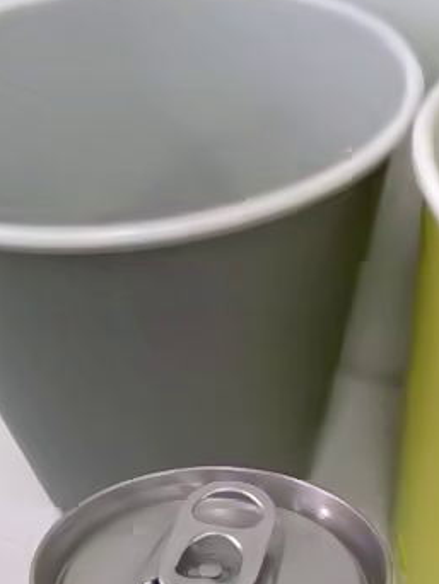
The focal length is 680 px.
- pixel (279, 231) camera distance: 18.7 centimetres.
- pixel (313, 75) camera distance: 30.7 centimetres.
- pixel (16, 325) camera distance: 20.4 centimetres.
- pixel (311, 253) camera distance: 20.5 centimetres.
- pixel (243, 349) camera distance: 22.0 centimetres.
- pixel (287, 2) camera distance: 30.6 centimetres.
